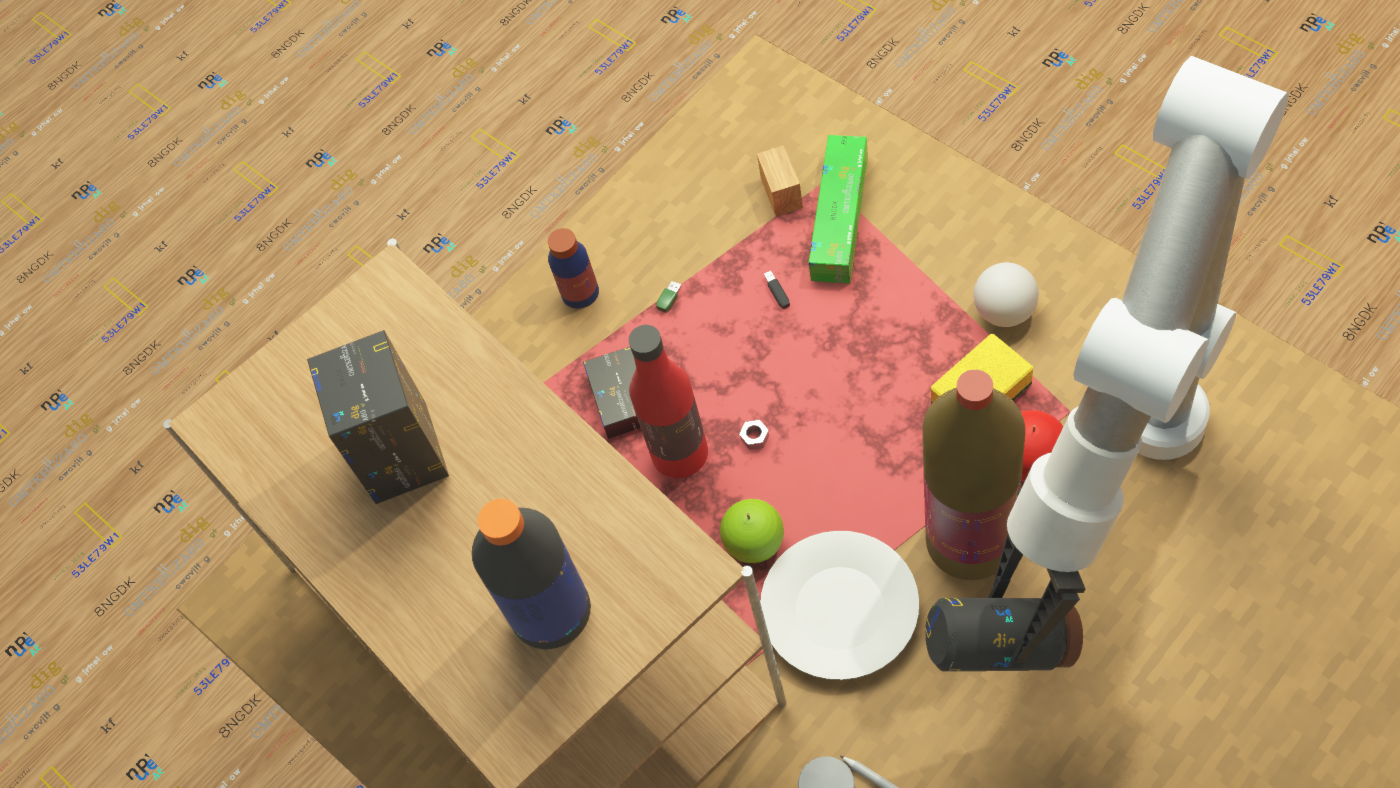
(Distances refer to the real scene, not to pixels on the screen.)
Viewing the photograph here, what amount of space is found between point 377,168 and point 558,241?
112.9cm

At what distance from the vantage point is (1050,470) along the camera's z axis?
1.290 metres

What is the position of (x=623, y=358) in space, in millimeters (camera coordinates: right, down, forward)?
(-81, -37, 1767)

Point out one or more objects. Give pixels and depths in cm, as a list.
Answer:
- USB stick (668, 297): 181.8 cm
- plug (777, 290): 180.5 cm

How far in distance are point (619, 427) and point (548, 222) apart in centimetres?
101.9

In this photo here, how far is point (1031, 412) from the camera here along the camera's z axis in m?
1.641

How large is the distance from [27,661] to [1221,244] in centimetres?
184.6

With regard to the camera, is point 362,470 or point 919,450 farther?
point 919,450

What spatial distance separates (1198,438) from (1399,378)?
886 mm

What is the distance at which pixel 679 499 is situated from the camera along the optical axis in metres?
1.710

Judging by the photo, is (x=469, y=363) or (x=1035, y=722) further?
(x=1035, y=722)

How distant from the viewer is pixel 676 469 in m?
1.704

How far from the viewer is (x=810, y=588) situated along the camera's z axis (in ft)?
5.382

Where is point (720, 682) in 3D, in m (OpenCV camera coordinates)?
(0.018, 0.248, 1.439)

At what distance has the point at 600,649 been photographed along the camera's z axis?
1299 millimetres

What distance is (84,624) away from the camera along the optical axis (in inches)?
96.66

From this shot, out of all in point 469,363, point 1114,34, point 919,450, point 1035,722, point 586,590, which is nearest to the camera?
point 586,590

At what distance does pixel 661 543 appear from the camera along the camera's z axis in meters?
1.336
